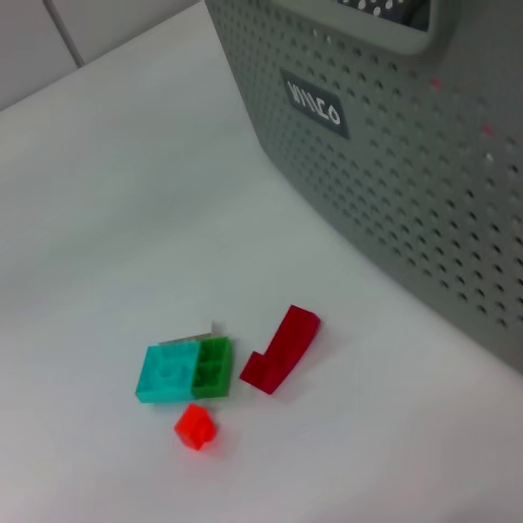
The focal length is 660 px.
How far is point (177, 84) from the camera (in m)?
0.592
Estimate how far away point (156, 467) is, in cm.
32.3
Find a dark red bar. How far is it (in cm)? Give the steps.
Position in the image: (282, 349)
Endpoints: (252, 386), (311, 313)
Size in pixels = sqrt((311 - 252)^2 + (386 - 313)^2) = 94 px
Actual size: about 4.8 cm
Depth = focal length * actual size / size in pixels = 660 * 4.8 / 94 = 33.7 cm
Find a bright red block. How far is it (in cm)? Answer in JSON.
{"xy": [196, 426], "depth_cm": 31.3}
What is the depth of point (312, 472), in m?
0.291
